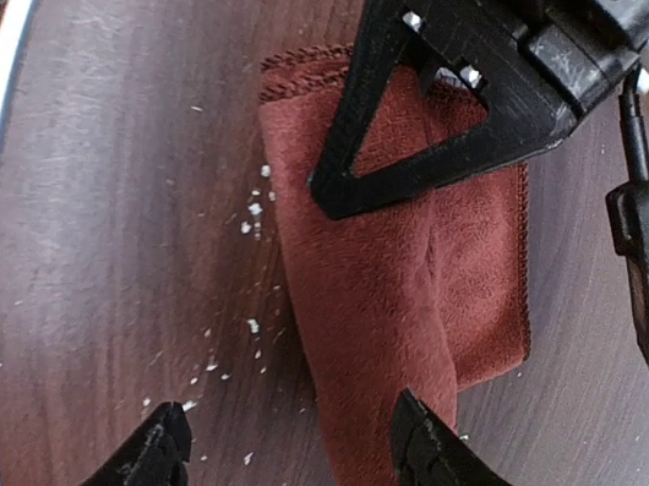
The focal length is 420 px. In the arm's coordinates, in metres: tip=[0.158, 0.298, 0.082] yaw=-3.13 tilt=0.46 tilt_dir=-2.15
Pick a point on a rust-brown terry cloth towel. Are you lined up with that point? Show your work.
Rust-brown terry cloth towel: at (408, 293)
Spot straight below the gripper: (243, 333)
Offset right in the picture: about 0.042 m
Offset up in the picture: about 0.026 m
Picture right, in the arm's axes = (cos(yaw), sin(yaw)) = (cos(-3.13), sin(-3.13)) = (-1.000, -0.012)
Picture up, in the arm's axes = (-sin(yaw), cos(yaw)) = (0.012, -1.000)
Move = offset right * picture right + offset up * picture up = 0.042 * (-1.000, -0.012) + 0.026 * (0.012, -1.000) = (-0.042, -0.027) m
Target = tip + move = (0.158, 0.298) + (-0.042, -0.027) = (0.116, 0.271) m
Distance to move = sqrt((-0.042)^2 + (-0.027)^2) = 0.050 m
Lined up (within 0.02 m)? 0.050 >= 0.02, so no
